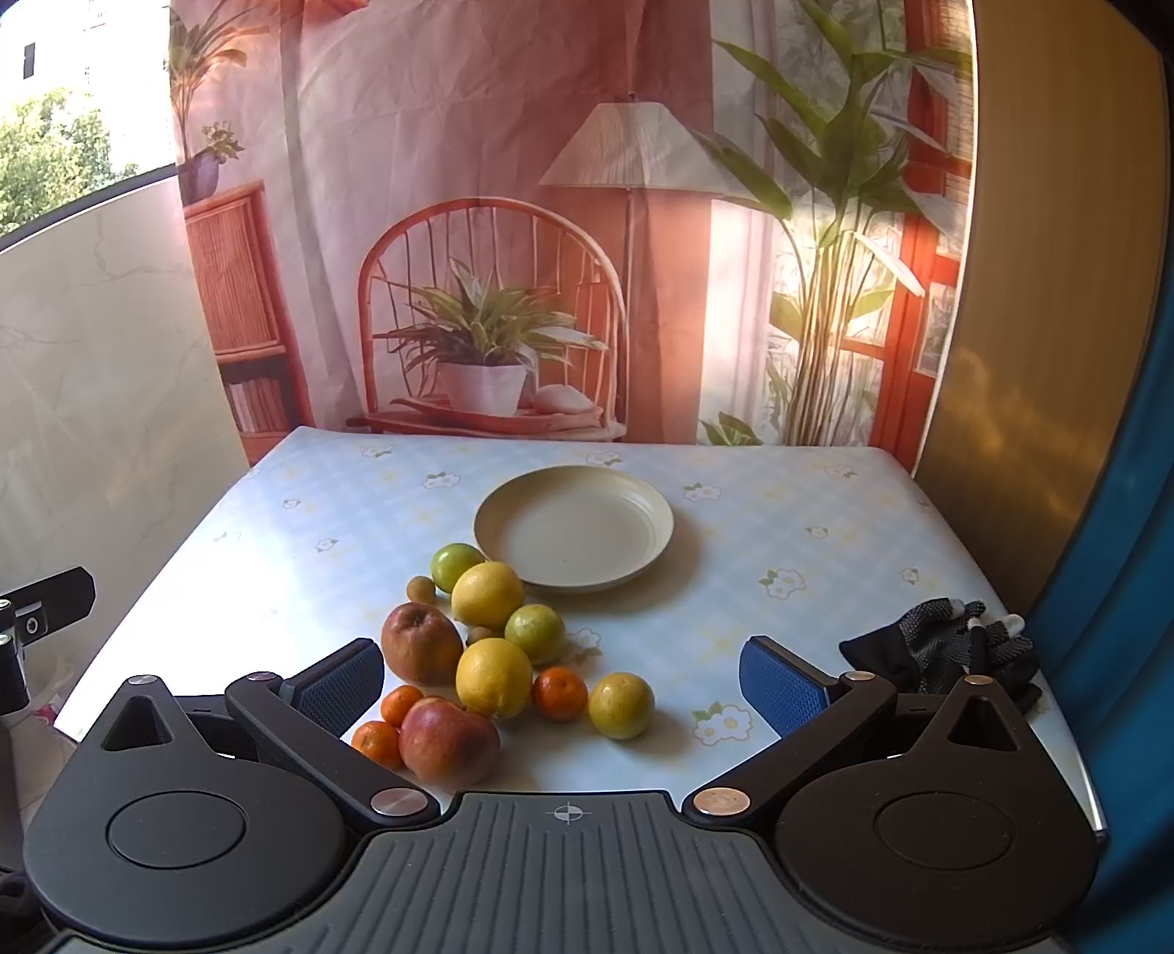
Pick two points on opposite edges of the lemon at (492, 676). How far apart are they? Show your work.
Real size ≈ 5.2 cm
Edge pixels: (457, 669), (530, 684)
Size in pixels = √((530 - 457)² + (684 - 669)²) = 75 px
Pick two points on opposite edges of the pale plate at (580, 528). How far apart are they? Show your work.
Real size ≈ 19.3 cm
Edge pixels: (473, 528), (672, 528)
Size in pixels = 672 - 473 = 199 px
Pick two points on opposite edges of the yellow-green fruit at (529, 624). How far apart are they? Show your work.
Real size ≈ 4.5 cm
Edge pixels: (514, 611), (558, 650)
Size in pixels = √((558 - 514)² + (650 - 611)²) = 59 px
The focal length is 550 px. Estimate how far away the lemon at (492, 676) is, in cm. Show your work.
Distance from the camera = focal length · real size / size in pixels = 550 · 5.2 / 75 = 38.1 cm
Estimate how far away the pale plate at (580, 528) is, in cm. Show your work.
Distance from the camera = focal length · real size / size in pixels = 550 · 19.3 / 199 = 53.3 cm
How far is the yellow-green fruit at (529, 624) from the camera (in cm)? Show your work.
Distance from the camera = focal length · real size / size in pixels = 550 · 4.5 / 59 = 41.9 cm
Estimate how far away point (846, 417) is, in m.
0.751
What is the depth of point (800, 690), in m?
0.101
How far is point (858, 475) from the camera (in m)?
0.627
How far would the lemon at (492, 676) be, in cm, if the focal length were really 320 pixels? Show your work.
Distance from the camera = focal length · real size / size in pixels = 320 · 5.2 / 75 = 22.2 cm
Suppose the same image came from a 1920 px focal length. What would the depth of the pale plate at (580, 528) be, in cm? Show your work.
Distance from the camera = focal length · real size / size in pixels = 1920 · 19.3 / 199 = 186.2 cm
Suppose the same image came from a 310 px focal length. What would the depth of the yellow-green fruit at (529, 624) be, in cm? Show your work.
Distance from the camera = focal length · real size / size in pixels = 310 · 4.5 / 59 = 23.6 cm
